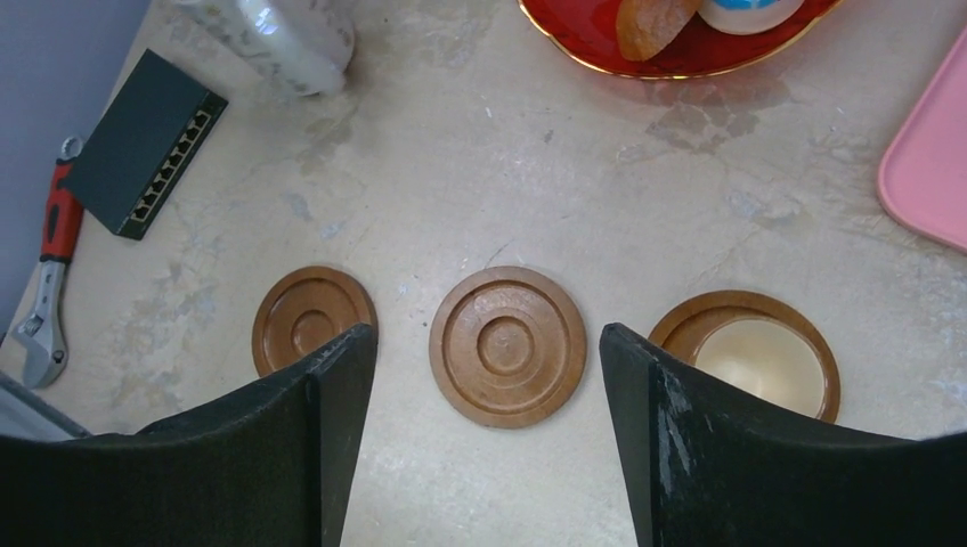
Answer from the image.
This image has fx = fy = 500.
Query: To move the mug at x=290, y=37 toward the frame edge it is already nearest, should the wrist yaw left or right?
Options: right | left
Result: right
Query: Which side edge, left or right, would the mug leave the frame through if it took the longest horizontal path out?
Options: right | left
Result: right
